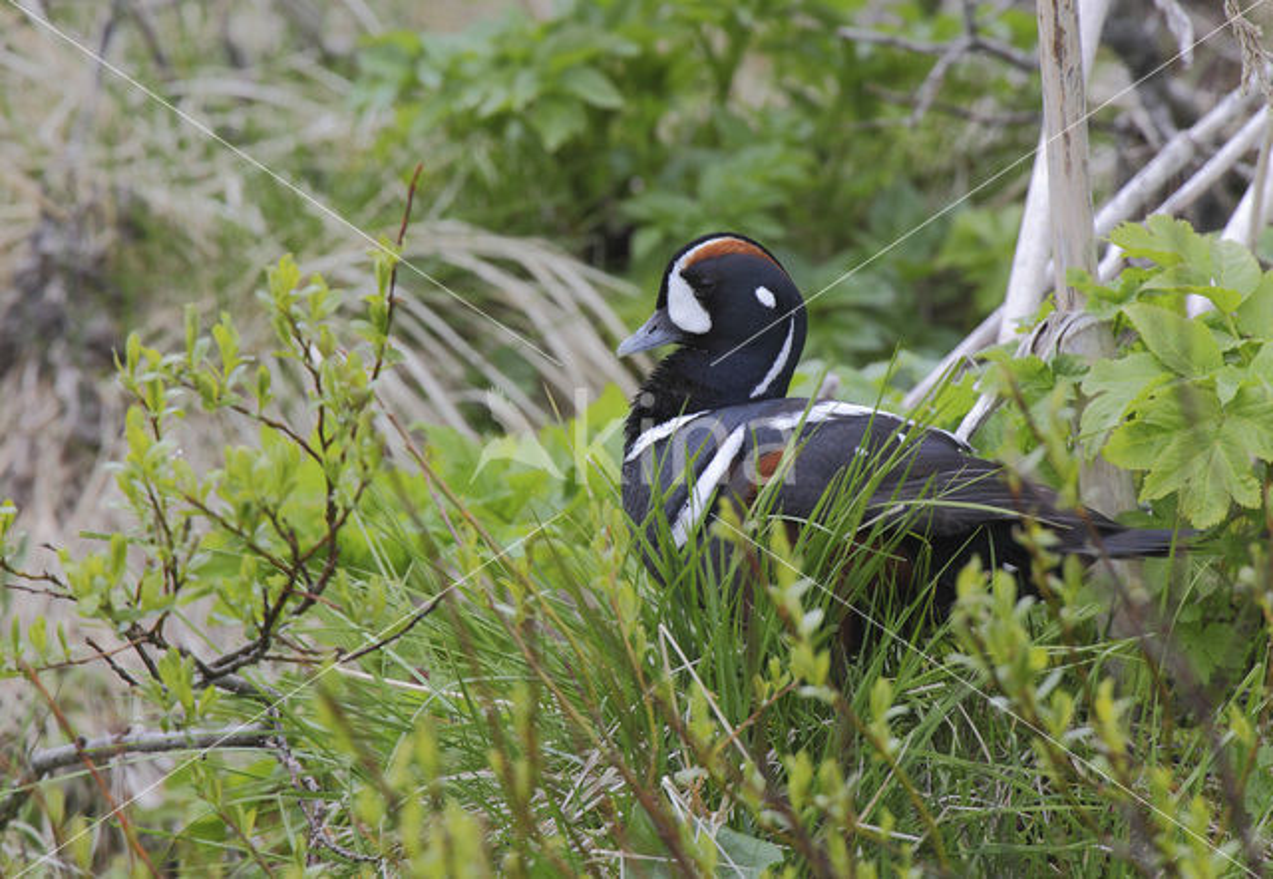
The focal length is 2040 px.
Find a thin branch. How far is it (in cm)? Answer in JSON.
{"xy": [394, 271], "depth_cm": 117.8}
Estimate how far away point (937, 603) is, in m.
1.268
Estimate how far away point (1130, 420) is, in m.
1.253
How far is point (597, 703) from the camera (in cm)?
119.9
